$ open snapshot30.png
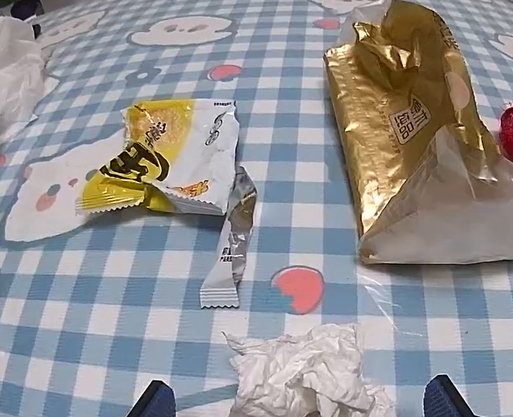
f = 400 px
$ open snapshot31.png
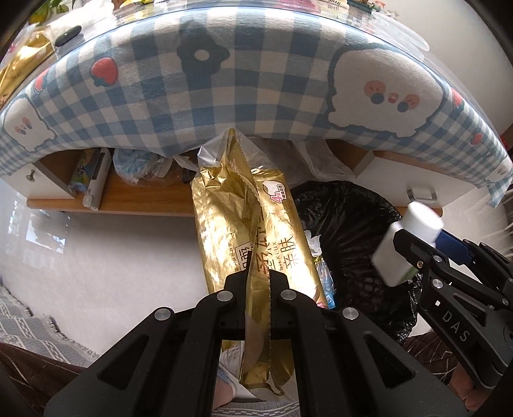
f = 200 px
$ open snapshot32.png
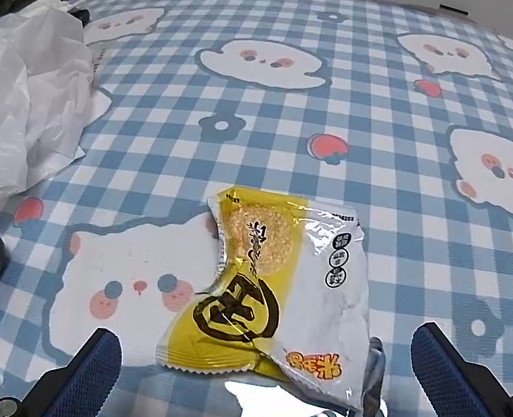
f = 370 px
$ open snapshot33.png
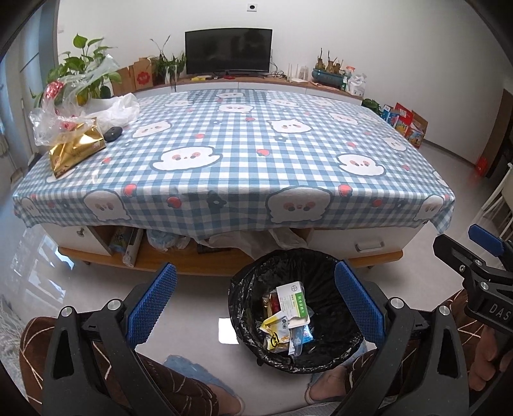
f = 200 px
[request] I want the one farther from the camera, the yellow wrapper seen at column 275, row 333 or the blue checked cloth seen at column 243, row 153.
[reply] yellow wrapper
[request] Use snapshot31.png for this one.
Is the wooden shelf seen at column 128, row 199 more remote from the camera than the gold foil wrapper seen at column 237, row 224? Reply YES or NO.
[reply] YES
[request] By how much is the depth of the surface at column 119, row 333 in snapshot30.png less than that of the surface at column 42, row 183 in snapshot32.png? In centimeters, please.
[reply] 5.0
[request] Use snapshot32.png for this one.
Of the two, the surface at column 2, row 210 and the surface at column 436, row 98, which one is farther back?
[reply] surface at column 436, row 98
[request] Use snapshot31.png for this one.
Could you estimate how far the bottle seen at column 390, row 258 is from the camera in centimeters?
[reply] 13.7
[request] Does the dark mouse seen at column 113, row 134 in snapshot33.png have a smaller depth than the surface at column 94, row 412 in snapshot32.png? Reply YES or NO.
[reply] NO
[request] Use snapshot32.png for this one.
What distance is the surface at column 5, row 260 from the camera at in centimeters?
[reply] 17.5
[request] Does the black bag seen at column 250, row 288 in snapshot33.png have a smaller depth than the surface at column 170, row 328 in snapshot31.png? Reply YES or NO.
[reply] NO
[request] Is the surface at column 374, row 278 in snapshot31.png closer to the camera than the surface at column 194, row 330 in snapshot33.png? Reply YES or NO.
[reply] YES
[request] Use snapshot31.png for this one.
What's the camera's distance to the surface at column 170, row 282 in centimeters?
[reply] 43.0
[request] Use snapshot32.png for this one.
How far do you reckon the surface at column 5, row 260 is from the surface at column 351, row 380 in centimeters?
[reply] 19.2
